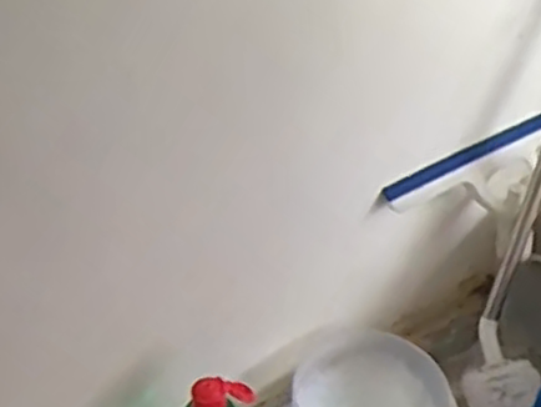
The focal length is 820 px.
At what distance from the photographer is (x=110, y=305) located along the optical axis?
60.9cm

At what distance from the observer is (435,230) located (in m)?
0.80

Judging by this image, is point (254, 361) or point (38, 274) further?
point (254, 361)

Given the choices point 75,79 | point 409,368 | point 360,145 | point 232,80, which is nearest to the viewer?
point 75,79

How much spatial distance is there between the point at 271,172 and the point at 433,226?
0.20m

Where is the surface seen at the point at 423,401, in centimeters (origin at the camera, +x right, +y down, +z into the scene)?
(14.3, 18.6, 76.0)

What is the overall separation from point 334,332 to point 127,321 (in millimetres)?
228

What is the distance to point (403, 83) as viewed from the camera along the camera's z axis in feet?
2.27

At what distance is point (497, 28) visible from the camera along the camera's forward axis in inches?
27.90

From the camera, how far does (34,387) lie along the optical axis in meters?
0.59

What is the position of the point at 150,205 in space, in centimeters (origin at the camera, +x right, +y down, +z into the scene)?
(-8.9, 0.2, 60.6)

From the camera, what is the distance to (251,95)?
0.63 meters

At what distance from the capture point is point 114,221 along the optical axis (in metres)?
0.59

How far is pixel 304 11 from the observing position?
0.62 m

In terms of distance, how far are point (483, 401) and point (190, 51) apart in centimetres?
41.0

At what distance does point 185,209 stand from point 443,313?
346 mm

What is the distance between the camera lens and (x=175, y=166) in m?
0.61

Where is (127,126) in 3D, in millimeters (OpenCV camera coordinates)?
(-97, -52, 561)

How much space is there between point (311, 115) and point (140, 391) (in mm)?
263

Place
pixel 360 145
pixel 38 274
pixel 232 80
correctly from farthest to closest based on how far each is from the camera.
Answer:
pixel 360 145
pixel 232 80
pixel 38 274

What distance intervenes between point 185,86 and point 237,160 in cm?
8.6

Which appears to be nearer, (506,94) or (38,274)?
(38,274)
